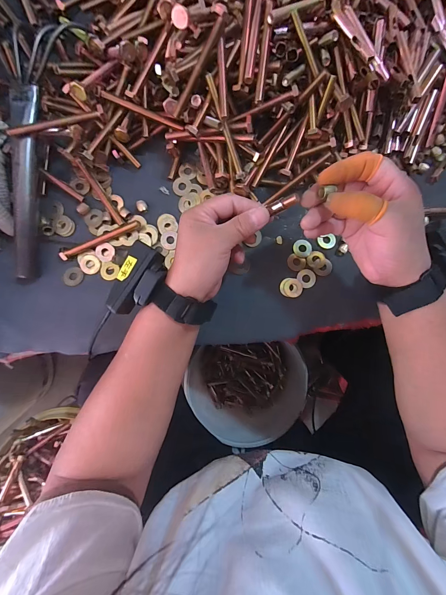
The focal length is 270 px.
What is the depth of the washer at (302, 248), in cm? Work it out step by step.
Edge pixels: (292, 248), (312, 248)
Actual size ~ 2.6 cm
Size in the image = 312 - 292 = 20 px
Distance from the camera = focal length * actual size / size in the image = 270 * 2.6 / 20 = 35.1 cm
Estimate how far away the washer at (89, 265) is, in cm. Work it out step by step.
Edge pixels: (78, 263), (101, 263)
Actual size ~ 3.0 cm
Size in the image = 101 - 78 = 23 px
Distance from the camera = focal length * actual size / size in the image = 270 * 3.0 / 23 = 35.2 cm
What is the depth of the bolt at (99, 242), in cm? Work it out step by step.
Edge pixels: (59, 257), (140, 223)
Actual size ~ 11.1 cm
Size in the image = sqrt((140 - 59)**2 + (257 - 223)**2) = 88 px
Distance from the camera = focal length * actual size / size in the image = 270 * 11.1 / 88 = 34.1 cm
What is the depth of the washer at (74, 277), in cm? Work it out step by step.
Edge pixels: (62, 276), (84, 276)
Actual size ~ 2.7 cm
Size in the image = 84 - 62 = 22 px
Distance from the camera = focal length * actual size / size in the image = 270 * 2.7 / 22 = 33.1 cm
